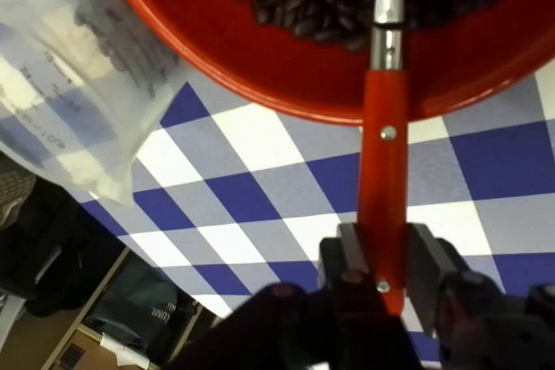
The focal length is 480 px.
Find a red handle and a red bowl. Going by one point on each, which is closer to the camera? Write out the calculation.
Red handle: pixel (381, 212), depth ~ 15.6 cm
Red bowl: pixel (296, 75), depth ~ 18.4 cm
Depths: 15.6 < 18.4
Closer to the camera: red handle
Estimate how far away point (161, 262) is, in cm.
43.4
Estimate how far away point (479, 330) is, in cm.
10.0
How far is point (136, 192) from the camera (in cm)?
36.5
